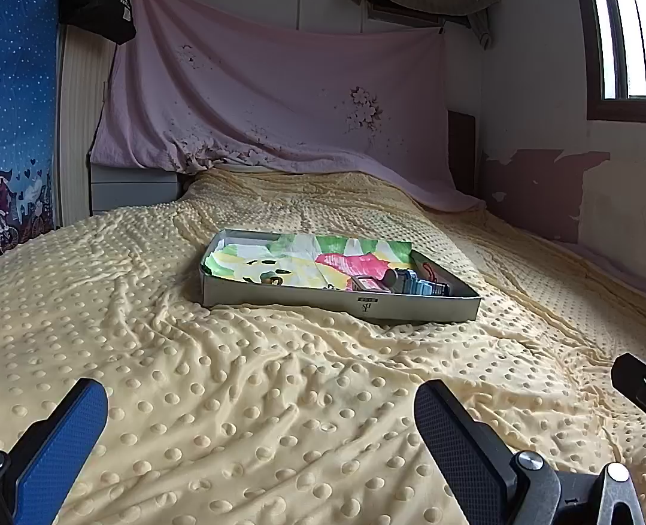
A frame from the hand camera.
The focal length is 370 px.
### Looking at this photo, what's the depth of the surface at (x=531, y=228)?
approximately 1.43 m

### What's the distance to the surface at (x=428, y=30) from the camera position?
approximately 1.70 m

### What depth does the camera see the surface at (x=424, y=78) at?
approximately 1.76 m

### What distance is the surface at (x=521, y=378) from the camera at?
approximately 0.32 m

